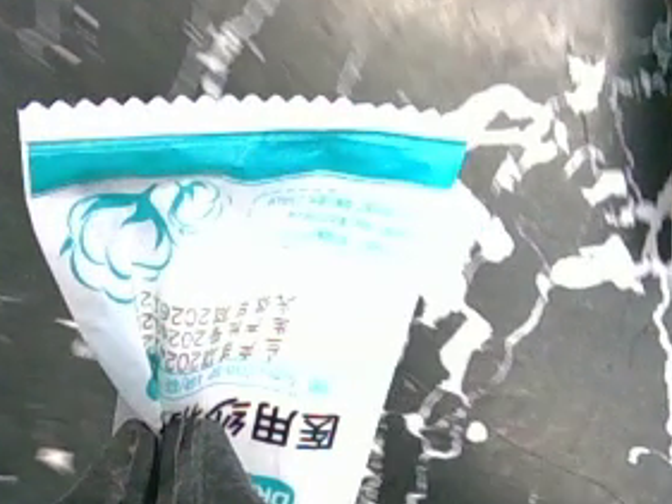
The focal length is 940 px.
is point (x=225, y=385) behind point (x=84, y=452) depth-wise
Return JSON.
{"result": false}
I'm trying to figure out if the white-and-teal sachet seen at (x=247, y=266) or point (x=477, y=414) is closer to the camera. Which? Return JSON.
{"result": "white-and-teal sachet seen at (x=247, y=266)"}
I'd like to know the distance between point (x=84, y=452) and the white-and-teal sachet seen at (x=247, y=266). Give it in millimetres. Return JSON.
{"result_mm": 107}
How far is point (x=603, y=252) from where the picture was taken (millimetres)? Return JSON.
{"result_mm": 209}
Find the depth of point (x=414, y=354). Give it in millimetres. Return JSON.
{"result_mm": 212}
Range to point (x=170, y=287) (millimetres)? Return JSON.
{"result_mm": 130}
